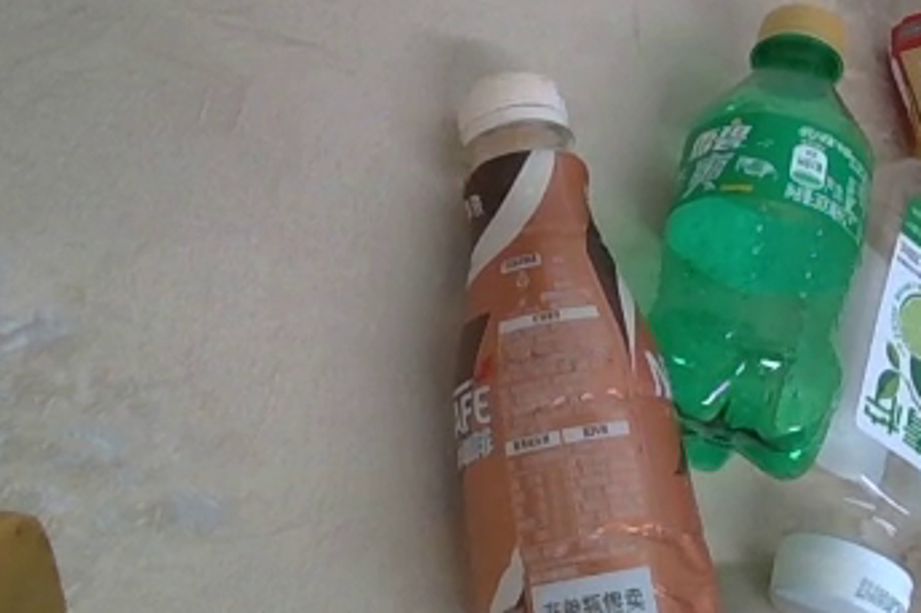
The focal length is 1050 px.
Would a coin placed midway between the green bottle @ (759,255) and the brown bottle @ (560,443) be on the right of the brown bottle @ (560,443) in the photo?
yes

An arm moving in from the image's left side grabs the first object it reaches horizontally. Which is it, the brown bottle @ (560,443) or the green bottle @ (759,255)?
the brown bottle

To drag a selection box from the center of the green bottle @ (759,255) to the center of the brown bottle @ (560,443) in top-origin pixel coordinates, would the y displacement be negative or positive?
positive

